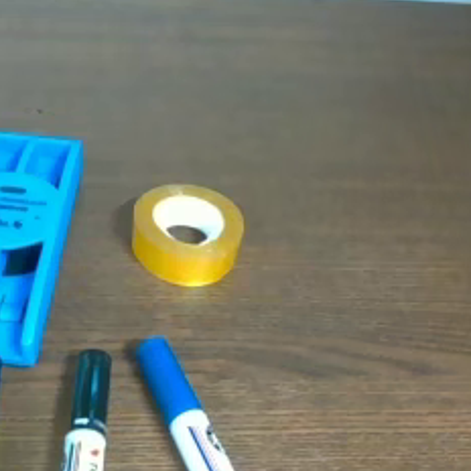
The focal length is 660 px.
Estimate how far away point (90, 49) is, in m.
0.48
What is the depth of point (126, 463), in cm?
24.9
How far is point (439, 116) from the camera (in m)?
0.46
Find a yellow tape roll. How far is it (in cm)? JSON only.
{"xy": [189, 260], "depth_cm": 31.0}
